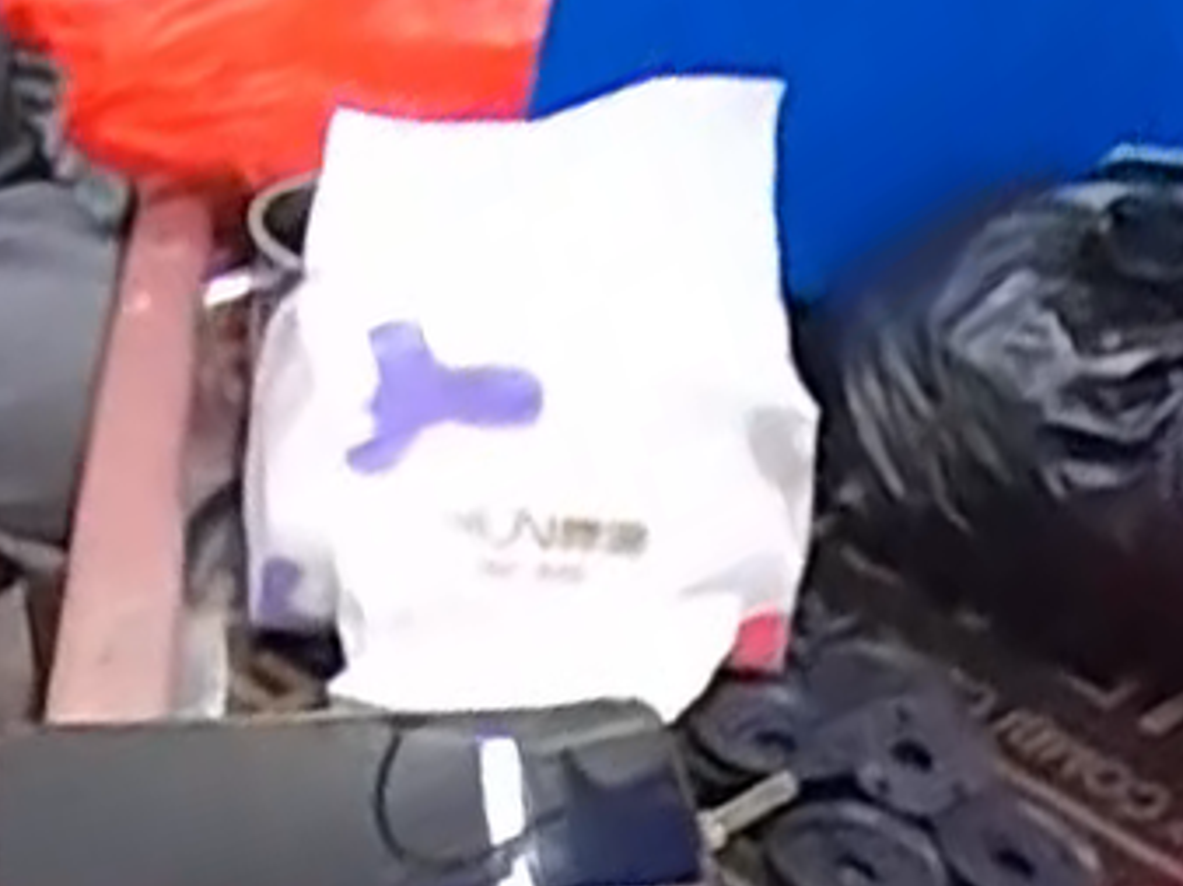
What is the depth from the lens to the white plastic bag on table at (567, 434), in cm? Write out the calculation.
Edges: (659, 78), (662, 718)
Physical size across the view ~ 17.0 cm
Size in pixels = sqrt((662 - 659)**2 + (718 - 78)**2) = 640 px
Focal length ~ 2370 px
Depth = focal length * physical size / size in pixels = 2370 * 17.0 / 640 = 63.0 cm
